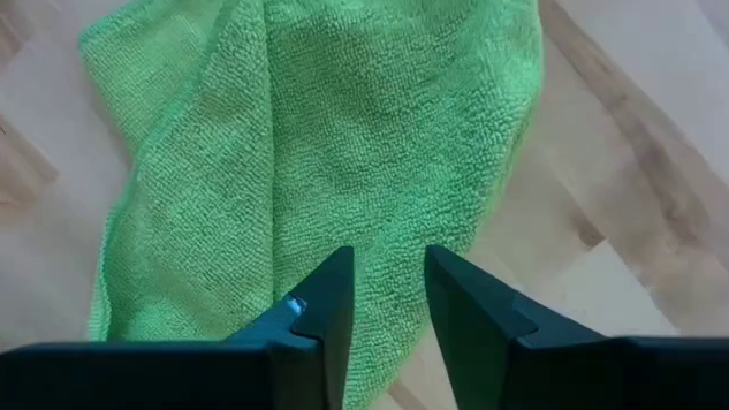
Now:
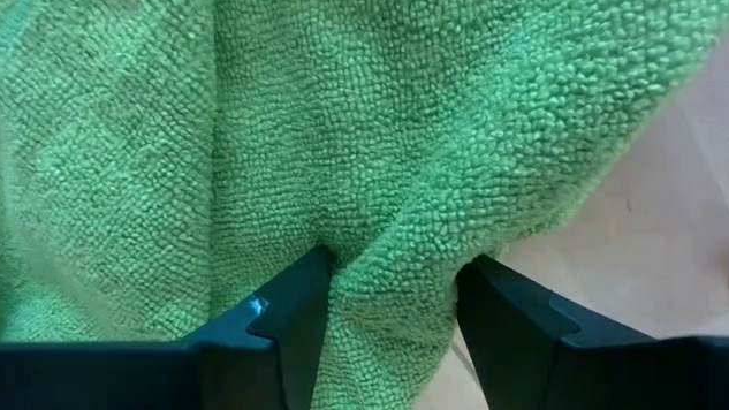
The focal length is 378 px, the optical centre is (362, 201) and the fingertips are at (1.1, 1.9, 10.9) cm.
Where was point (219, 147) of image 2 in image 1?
[276, 193]
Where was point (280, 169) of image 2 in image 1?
[312, 201]
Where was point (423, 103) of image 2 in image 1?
[396, 151]
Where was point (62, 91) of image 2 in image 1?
[183, 169]
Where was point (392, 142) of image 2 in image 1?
[380, 176]
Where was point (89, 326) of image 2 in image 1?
[190, 319]
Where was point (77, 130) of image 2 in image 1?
[192, 191]
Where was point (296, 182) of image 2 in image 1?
[321, 207]
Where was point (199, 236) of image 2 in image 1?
[267, 249]
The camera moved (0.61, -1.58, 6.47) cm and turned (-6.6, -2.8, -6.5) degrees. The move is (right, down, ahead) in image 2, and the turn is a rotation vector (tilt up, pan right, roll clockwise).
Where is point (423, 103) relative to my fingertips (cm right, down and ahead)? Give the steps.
Same point in image 1: (396, 151)
Lens distortion: small
Corrected for the turn = (396, 151) rotated by (6.6, 2.8, 6.5) degrees = (424, 111)
Parallax in y = 111 - 103 = 8 px, too small to triangulate
Estimated depth ~ 9.0 cm
Right of the camera = (x - centre x) * depth / focal length = (423 - 362) * 9.0 / 378 = 1.5 cm
Down from the camera = (y - centre y) * depth / focal length = (103 - 201) * 9.0 / 378 = -2.3 cm
Offset = (right, down, depth) - fingertips = (1.5, -2.3, 9.0) - (1.1, 1.9, 10.9) = (0.4, -4.2, -1.9) cm
Would the fingertips close on that exact spot? no
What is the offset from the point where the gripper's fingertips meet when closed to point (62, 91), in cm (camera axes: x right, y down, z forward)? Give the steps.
Same point in image 1: (183, 169)
Lens distortion: small
Corrected for the turn = (183, 169) rotated by (6.6, 2.8, 6.5) degrees = (209, 107)
Parallax in x = 209 - 62 = 147 px
Pixels from centre = 209 - 362 = -153 px
Depth = (focal length * move right - pixels from centre * move ahead) / parallax = (378 * 0.61 - (-153) * 6.47) / 147 = (230.58 - (-989.91)) / 147 = 1220.49 / 147 = 8.3 cm
Right of the camera = (x - centre x) * depth / focal length = (62 - 362) * 8.3 / 378 = -6.6 cm
Down from the camera = (y - centre y) * depth / focal length = (91 - 201) * 8.3 / 378 = -2.4 cm
Offset = (right, down, depth) - fingertips = (-6.6, -2.4, 8.3) - (1.1, 1.9, 10.9) = (-7.7, -4.3, -2.6) cm
Would the fingertips close on that exact spot? no
